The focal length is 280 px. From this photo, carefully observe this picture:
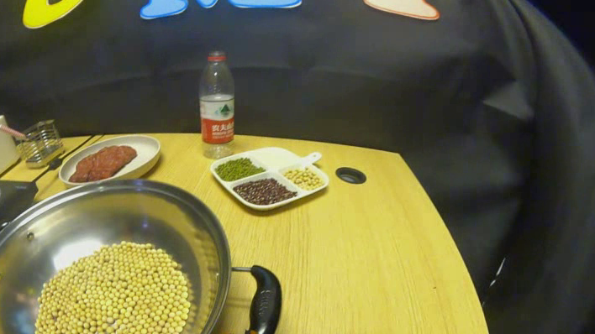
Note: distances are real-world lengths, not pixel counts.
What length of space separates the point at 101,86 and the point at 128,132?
16.4 cm

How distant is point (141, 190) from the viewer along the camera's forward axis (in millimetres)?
260

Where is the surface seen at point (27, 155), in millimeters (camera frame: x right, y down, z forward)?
(-609, -84, 394)

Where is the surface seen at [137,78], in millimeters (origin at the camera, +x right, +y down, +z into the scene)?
(-348, -260, 523)

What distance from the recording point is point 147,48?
1.607 feet

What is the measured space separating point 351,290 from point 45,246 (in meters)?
0.35

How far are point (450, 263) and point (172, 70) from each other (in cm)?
64.5

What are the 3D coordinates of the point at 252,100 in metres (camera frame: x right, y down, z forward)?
(-0.088, -0.165, 0.561)

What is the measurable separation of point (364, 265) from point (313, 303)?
3.28 inches

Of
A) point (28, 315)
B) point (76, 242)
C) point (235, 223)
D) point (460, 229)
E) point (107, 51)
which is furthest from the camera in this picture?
point (460, 229)

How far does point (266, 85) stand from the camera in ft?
1.79

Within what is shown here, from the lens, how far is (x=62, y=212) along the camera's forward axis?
0.22 m

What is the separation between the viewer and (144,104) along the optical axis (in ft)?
1.82

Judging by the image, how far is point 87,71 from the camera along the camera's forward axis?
0.49m

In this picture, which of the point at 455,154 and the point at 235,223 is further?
the point at 455,154

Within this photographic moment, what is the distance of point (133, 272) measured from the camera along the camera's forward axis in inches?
8.26

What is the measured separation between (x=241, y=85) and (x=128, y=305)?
504mm

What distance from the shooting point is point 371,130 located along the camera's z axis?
580 mm

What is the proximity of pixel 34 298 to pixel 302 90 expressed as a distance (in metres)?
0.59

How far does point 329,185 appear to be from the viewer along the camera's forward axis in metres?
0.43

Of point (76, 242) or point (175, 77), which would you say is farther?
point (175, 77)

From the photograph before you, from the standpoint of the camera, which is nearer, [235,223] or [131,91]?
[235,223]

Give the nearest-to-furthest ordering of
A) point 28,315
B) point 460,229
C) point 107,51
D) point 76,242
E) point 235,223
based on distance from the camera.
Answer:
point 28,315 < point 76,242 < point 235,223 < point 107,51 < point 460,229
